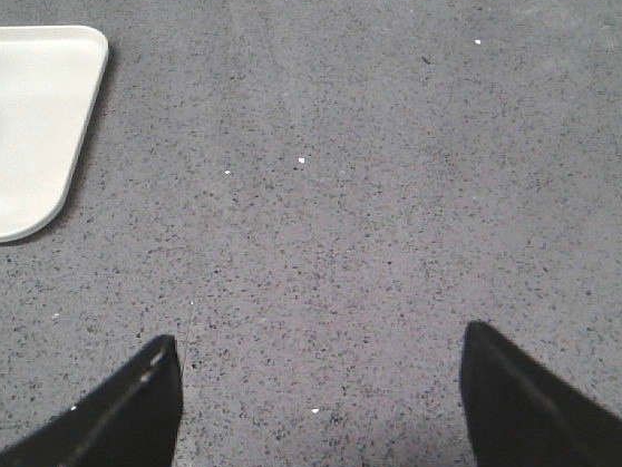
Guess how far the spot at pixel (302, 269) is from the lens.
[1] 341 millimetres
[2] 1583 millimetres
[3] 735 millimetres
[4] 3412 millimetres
1

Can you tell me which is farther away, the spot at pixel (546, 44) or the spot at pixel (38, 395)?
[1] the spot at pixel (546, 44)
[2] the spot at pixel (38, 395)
1

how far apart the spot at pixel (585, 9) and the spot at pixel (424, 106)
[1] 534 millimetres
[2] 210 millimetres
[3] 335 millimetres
2

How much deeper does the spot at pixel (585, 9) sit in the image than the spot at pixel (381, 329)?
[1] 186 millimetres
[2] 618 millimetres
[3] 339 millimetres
1

